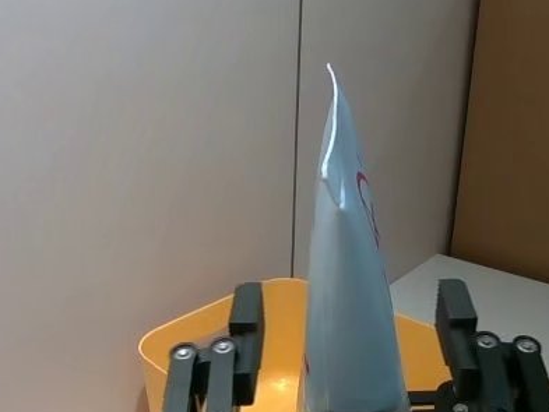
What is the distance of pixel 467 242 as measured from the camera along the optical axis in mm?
952

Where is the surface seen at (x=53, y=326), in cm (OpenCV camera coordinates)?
(-16.2, 8.9, 42.6)

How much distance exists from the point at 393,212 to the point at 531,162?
25.7cm

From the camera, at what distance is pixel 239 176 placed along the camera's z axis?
21.44 inches

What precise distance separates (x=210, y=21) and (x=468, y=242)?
0.659 metres

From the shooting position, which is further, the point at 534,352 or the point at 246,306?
the point at 246,306

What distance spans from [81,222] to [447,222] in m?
0.721

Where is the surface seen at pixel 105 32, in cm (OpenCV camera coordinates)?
(-12.0, -12.4, 40.5)

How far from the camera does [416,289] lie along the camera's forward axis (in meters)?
0.833

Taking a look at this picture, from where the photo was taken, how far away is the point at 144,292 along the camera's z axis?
485 mm

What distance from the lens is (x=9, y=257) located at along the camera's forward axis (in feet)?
1.276

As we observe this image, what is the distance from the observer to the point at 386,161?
29.92 inches

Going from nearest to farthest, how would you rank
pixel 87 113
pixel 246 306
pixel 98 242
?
pixel 246 306 < pixel 87 113 < pixel 98 242

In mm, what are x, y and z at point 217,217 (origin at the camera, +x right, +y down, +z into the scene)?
(-53, 11, 533)

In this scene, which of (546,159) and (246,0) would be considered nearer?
(246,0)

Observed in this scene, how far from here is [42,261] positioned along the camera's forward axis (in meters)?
0.408

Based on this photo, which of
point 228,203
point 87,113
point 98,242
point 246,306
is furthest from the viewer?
point 228,203

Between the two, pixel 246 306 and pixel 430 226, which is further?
pixel 430 226

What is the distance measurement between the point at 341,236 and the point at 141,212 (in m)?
0.353

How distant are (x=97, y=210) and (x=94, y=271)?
0.162ft

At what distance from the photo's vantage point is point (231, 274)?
567 mm

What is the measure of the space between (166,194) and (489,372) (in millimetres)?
371

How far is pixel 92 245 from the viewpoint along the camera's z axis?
437mm
